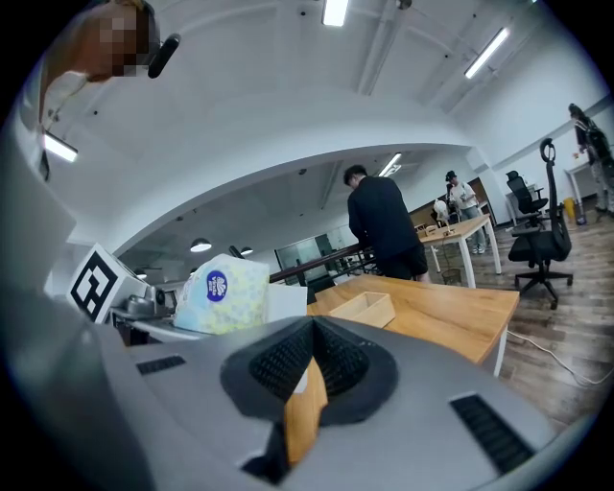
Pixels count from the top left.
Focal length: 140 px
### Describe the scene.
This is a fisheye view of a bright office or lab with a white ceiling, strip lights and a wood-look floor. A person in dark clothes stands facing away beyond a wooden table, and other people are near tables further back. Black office chairs are on the right, and a pale patterned packet and a cube with a black-and-white marker are on the left.

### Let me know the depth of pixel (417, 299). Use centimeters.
Around 41.6 centimetres.

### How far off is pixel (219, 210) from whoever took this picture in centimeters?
Around 410.0 centimetres.

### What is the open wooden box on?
The open wooden box is on a wooden table with white legs.

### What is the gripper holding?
There seems to be a flat, wood-coloured piece between the gripper's dark jaws, though it's not clear whether it is being held.

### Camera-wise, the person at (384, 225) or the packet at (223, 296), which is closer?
The packet.

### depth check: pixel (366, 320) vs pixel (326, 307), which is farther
Pixel (326, 307).

